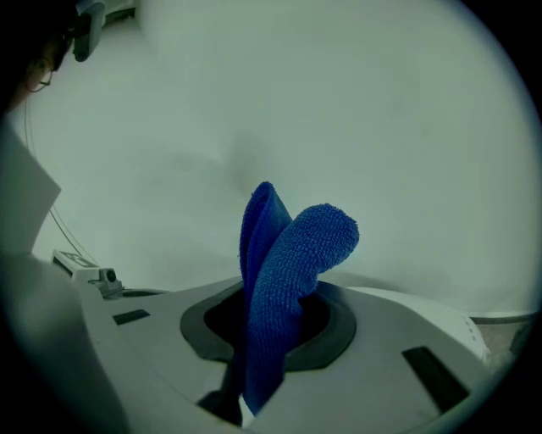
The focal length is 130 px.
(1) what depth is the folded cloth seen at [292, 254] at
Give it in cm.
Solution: 6.6
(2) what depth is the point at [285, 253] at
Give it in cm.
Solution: 6.9
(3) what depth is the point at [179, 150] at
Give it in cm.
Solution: 31.7
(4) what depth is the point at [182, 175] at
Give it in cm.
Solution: 32.6
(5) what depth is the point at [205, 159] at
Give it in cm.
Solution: 31.5
